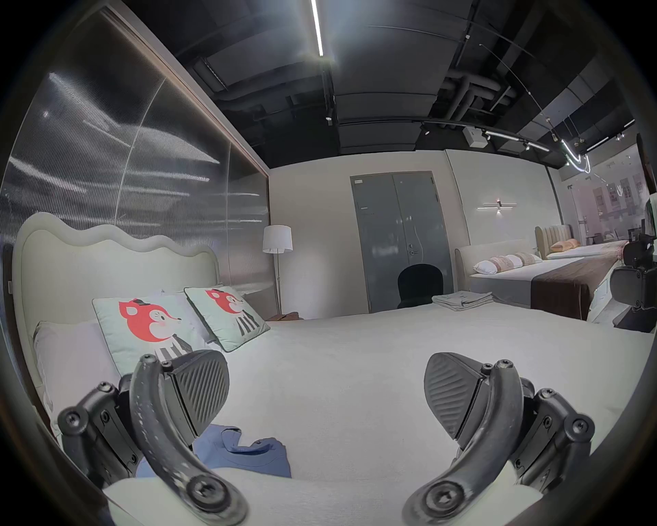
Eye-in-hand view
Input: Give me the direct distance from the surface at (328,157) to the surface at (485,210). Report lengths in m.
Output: Approx. 2.98 m.
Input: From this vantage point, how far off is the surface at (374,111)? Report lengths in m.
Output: Approx. 1.98 m.
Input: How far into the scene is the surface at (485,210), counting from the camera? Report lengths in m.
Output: Approx. 2.67 m.
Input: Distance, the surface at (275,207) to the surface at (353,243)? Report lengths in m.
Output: Approx. 1.41 m.
